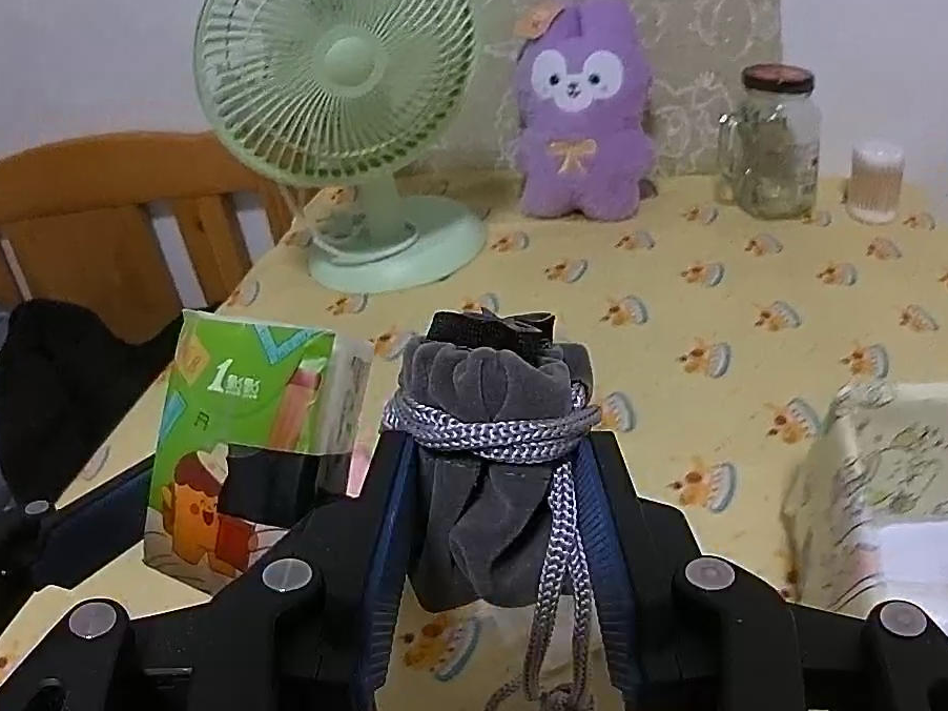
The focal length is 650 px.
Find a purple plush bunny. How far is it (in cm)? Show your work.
Pixel: (582, 125)
Opposite edges: (518, 108), (647, 108)
Size in pixels = 647 - 518 = 129 px
True size ≈ 12.7 cm
Distance from the camera = focal length * true size / size in pixels = 650 * 12.7 / 129 = 64.0 cm
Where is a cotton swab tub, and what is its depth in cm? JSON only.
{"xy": [877, 183], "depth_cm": 54.4}
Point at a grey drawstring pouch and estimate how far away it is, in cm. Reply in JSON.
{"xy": [491, 462], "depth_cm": 11.4}
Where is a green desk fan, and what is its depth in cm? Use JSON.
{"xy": [344, 94], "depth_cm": 43.0}
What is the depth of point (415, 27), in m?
0.436
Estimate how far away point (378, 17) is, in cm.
41.9
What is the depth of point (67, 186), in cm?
84.2
